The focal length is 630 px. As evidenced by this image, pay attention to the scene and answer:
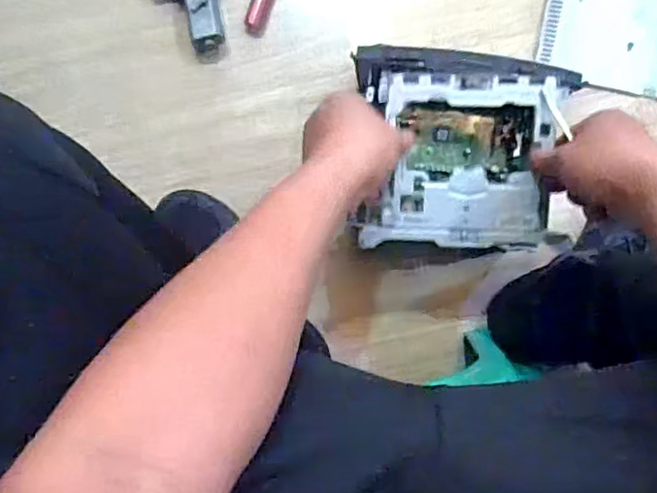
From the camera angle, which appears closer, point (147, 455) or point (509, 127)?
point (147, 455)

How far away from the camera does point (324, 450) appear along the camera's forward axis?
358 mm

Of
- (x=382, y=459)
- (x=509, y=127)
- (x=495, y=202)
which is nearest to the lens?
(x=382, y=459)

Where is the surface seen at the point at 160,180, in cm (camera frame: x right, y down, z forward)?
(-20.1, -8.0, 73.6)

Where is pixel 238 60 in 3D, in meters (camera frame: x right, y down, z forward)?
(-0.105, -0.215, 0.710)

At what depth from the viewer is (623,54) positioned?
688 millimetres

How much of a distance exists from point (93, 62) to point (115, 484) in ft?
1.916

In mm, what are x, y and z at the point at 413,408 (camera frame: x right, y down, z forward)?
(50, 95, 377)

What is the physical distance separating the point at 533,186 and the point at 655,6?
13.26 inches

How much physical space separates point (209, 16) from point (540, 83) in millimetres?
372

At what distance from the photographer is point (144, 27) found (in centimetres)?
70.7

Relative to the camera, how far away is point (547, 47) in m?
0.691

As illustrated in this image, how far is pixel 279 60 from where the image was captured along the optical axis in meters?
0.716

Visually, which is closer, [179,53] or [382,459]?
[382,459]

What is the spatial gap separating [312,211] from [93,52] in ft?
1.519

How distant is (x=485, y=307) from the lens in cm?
69.5

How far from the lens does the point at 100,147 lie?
720 mm

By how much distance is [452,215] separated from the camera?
53.1cm

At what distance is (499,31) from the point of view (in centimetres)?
70.7

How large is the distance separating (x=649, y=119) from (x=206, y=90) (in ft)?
1.621

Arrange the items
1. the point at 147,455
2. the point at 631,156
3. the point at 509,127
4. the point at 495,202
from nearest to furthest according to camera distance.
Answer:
the point at 147,455
the point at 631,156
the point at 495,202
the point at 509,127

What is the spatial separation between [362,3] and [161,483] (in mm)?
610
